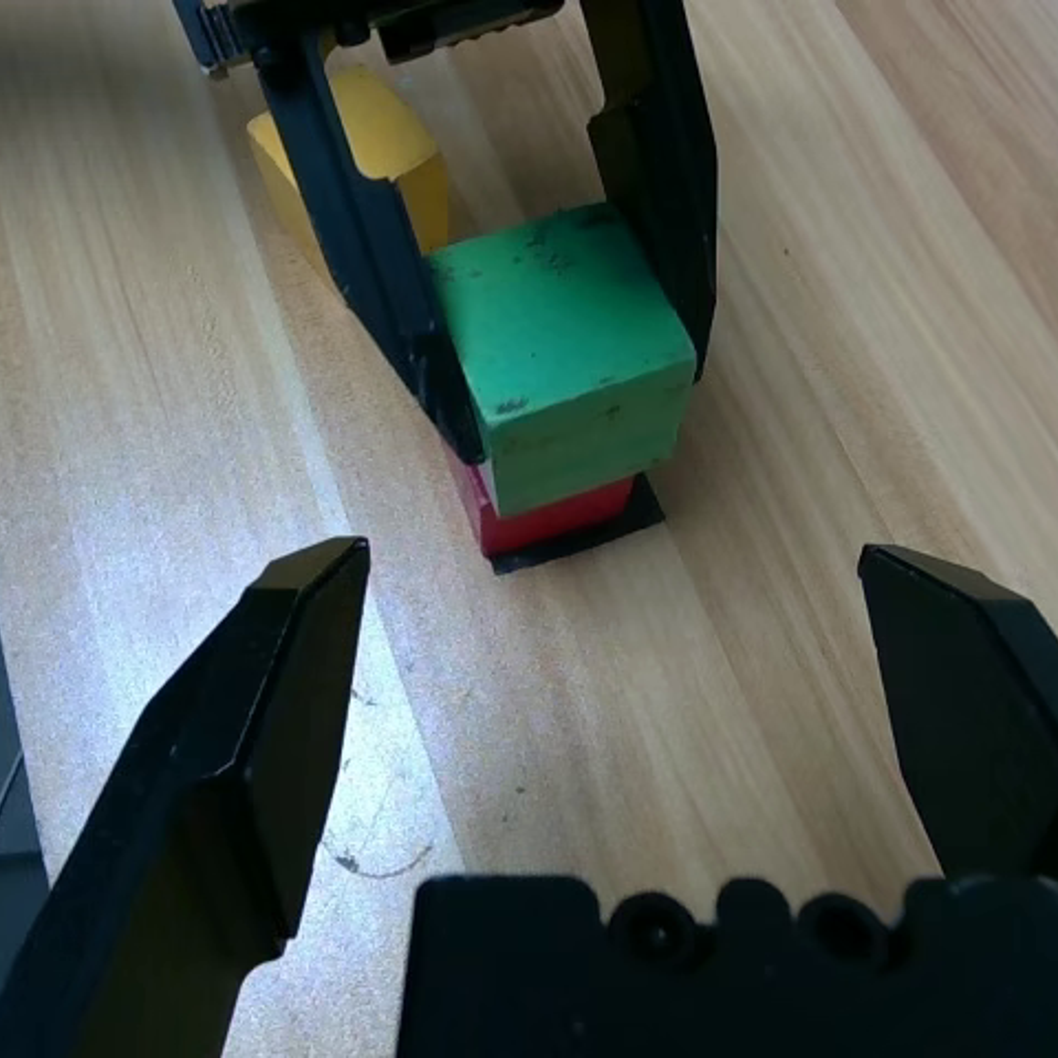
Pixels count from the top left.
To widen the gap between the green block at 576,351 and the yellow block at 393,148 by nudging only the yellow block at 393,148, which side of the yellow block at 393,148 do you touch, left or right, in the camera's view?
right
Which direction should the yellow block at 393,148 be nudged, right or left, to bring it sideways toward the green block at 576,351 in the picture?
right
